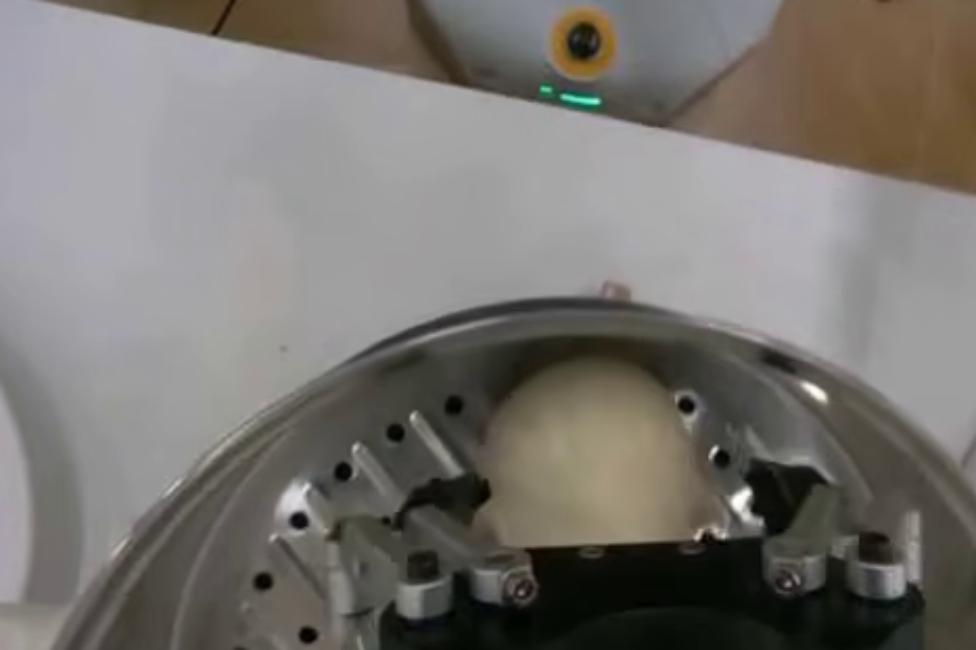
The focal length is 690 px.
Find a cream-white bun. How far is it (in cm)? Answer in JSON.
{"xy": [586, 452], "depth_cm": 20.8}
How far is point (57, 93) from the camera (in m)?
0.36
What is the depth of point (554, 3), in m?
0.87
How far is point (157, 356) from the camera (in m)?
0.37
